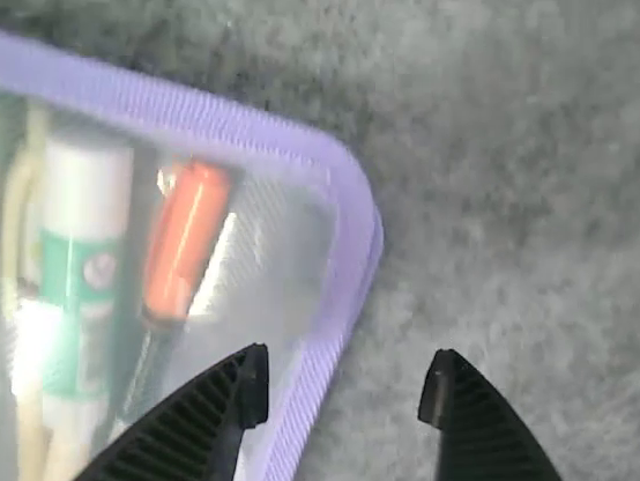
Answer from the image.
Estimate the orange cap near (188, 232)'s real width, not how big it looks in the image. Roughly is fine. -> Around 2 centimetres
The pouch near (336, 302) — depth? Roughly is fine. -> Around 16 centimetres
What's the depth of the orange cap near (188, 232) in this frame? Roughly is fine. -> Around 15 centimetres
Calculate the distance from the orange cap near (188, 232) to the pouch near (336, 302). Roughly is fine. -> Around 5 centimetres
